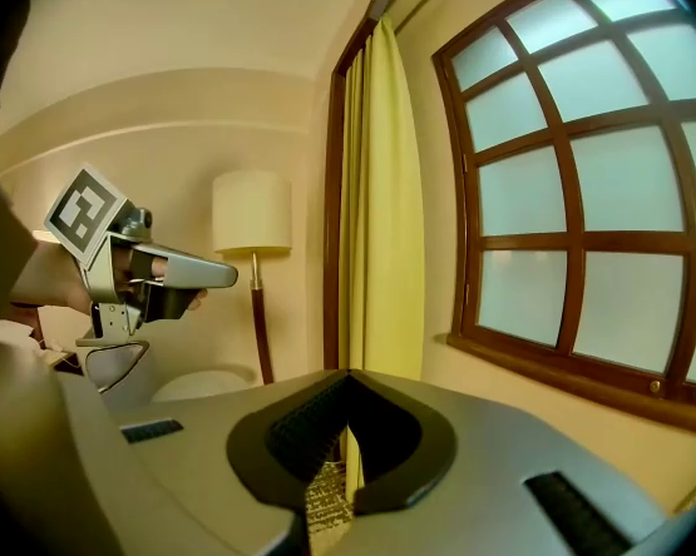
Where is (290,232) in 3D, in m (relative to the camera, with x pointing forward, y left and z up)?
(0.947, 0.301, 0.238)

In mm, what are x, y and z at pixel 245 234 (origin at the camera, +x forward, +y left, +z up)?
(761, 452, 188)

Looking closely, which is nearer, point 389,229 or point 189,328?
point 389,229

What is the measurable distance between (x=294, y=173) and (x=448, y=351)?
4.478 feet

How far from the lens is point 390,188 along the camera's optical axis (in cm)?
46.1

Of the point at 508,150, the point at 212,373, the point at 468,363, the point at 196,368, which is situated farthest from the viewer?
the point at 196,368

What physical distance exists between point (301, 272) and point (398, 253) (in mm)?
917

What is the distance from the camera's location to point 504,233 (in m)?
0.404

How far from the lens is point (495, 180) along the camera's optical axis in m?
0.403

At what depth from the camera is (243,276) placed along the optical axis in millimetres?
1134

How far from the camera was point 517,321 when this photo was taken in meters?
0.378

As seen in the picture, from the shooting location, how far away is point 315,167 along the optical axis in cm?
102.2

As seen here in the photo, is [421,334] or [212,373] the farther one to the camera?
[212,373]

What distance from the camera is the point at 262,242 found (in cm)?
79.9

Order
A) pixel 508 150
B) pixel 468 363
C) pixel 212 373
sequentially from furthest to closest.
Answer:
pixel 212 373 > pixel 468 363 > pixel 508 150

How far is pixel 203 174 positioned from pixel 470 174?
144.0 cm

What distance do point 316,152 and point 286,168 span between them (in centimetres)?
28.7

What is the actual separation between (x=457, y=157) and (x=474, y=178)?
99 millimetres

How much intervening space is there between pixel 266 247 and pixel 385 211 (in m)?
0.604

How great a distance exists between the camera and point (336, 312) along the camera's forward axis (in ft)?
2.558

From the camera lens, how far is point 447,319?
570 mm

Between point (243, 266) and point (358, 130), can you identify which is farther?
point (243, 266)

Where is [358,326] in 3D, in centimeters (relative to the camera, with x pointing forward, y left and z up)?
(51.9, -2.8, -13.5)
